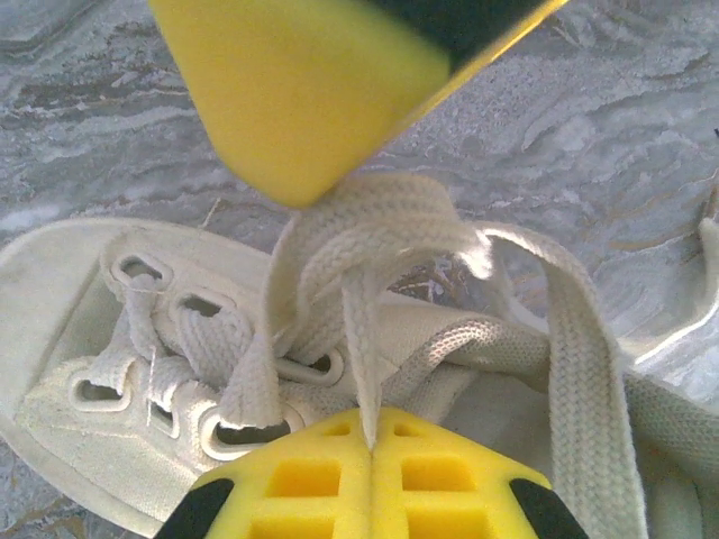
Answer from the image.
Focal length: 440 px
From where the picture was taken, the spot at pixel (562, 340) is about 9.0 cm away.
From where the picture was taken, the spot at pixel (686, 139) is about 20.8 cm away.
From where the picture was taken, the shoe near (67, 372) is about 13.1 cm away.
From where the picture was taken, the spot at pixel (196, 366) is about 11.0 cm away.
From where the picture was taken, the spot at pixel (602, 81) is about 22.7 cm away.
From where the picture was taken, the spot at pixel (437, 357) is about 10.8 cm away.
